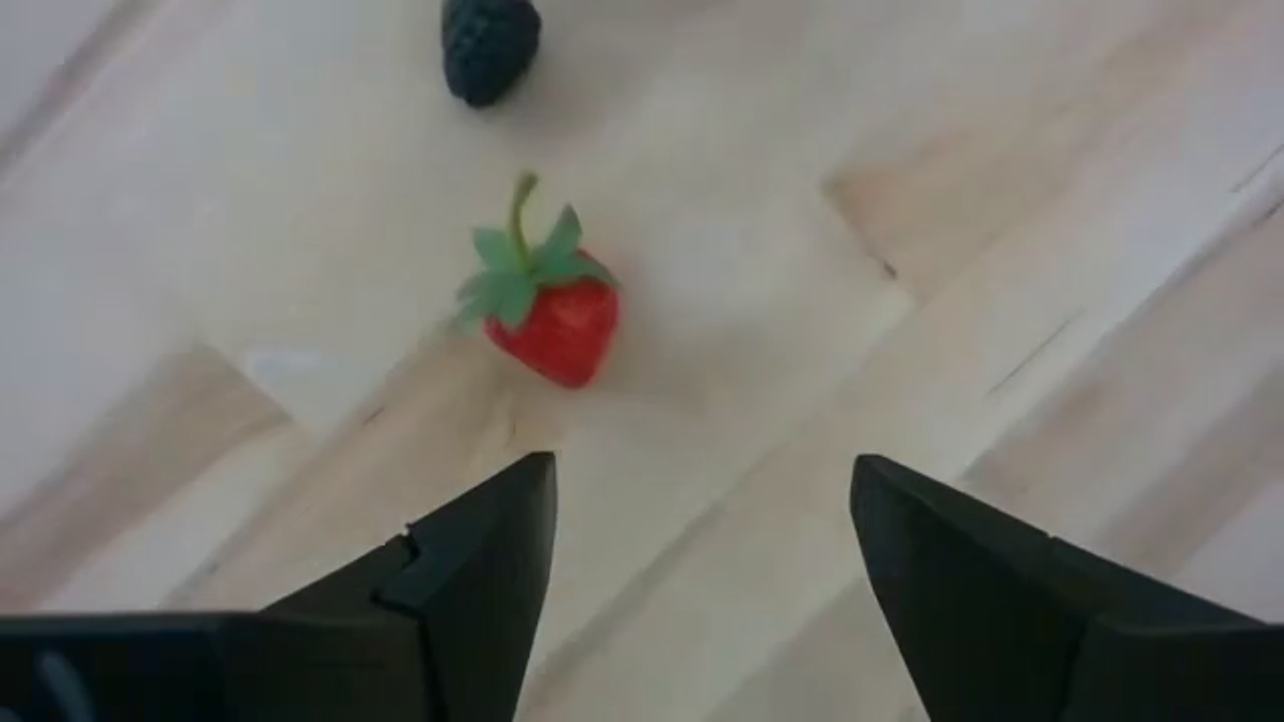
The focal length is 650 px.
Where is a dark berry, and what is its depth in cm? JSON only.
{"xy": [492, 47], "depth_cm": 14.3}
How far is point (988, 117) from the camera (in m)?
0.19
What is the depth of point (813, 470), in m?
0.19
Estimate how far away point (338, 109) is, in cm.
15.0
